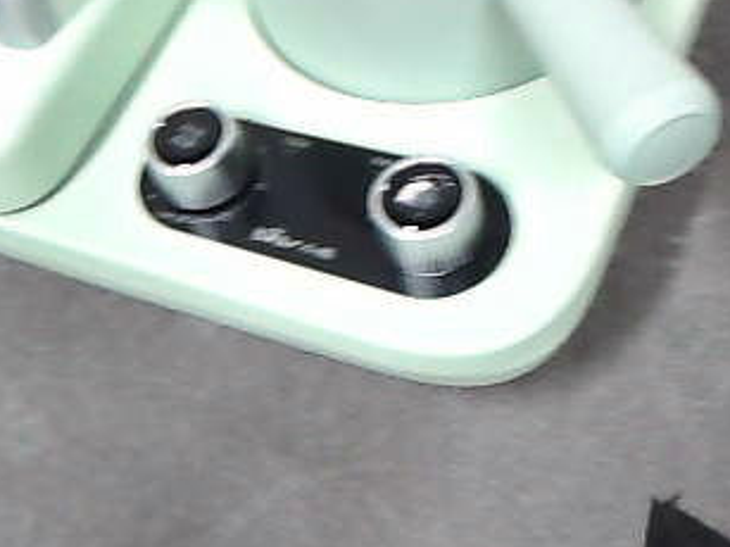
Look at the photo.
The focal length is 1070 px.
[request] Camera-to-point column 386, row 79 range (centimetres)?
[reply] 36.6
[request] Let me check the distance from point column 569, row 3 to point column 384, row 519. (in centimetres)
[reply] 17.1
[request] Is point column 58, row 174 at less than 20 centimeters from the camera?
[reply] No.
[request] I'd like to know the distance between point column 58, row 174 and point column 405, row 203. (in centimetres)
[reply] 13.3
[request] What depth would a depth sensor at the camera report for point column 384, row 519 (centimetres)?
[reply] 35.2
